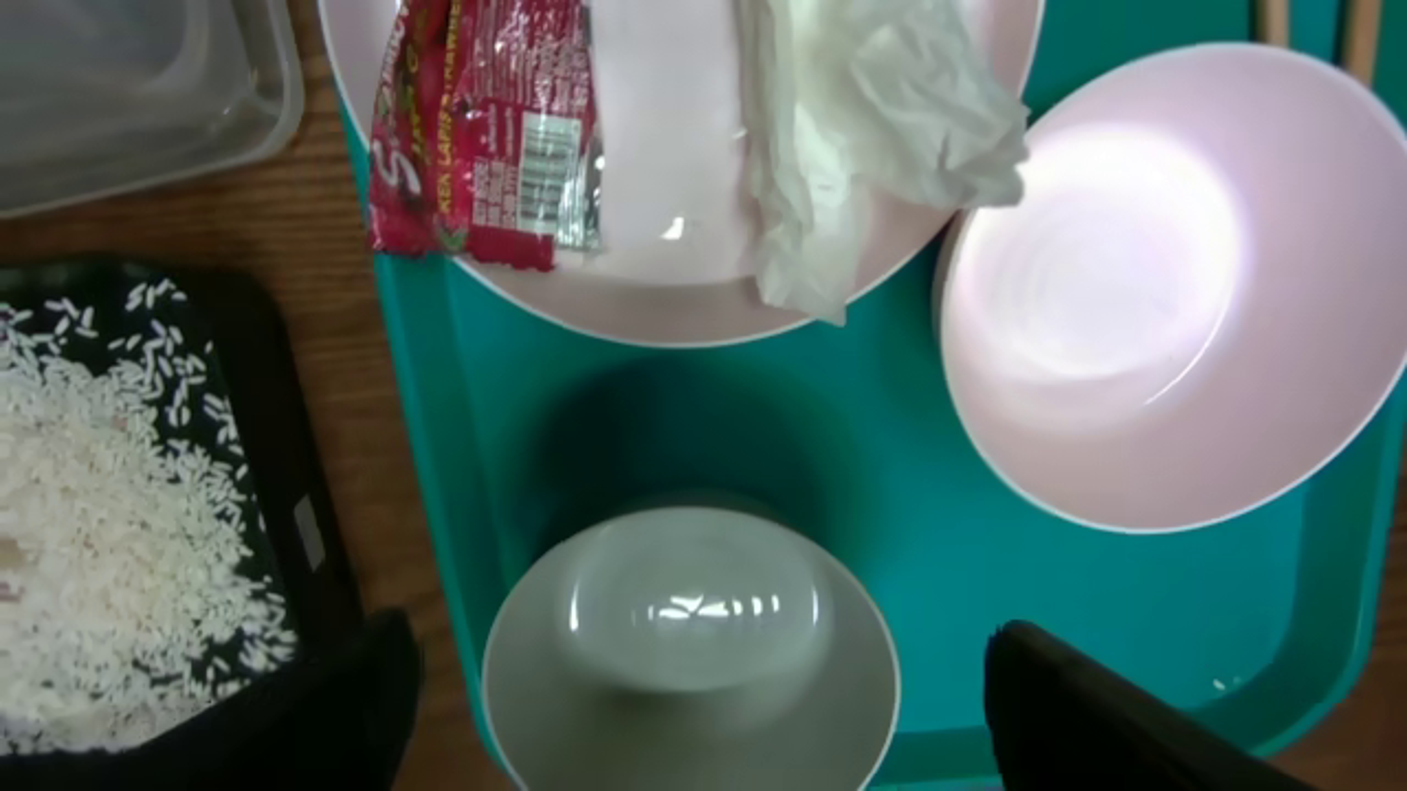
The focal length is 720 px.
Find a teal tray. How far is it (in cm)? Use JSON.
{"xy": [440, 376], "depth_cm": 22.4}
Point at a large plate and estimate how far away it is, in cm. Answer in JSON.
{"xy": [658, 198], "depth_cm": 21.0}
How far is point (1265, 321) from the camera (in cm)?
20.2
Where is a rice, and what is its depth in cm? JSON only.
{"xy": [111, 517], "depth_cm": 23.9}
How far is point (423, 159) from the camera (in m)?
0.18
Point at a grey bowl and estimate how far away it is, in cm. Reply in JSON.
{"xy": [687, 647], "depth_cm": 25.2}
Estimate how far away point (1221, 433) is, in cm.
20.3
